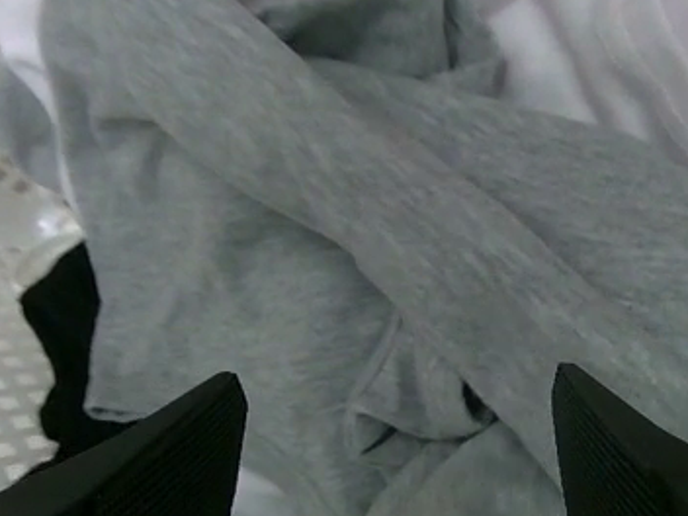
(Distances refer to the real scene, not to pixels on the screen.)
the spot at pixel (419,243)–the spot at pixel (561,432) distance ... 2.1 inches.
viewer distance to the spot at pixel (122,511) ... 3.7 inches.
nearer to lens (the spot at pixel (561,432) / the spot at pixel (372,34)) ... The spot at pixel (561,432).
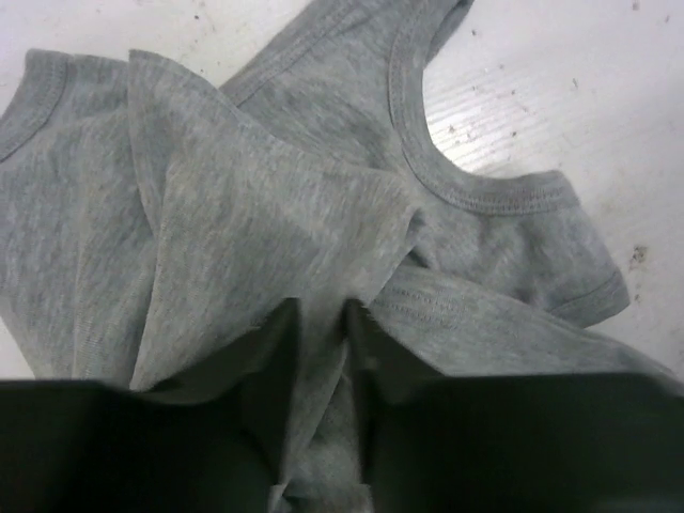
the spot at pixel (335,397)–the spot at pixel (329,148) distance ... 3.9 inches.
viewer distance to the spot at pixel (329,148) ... 6.7 inches.
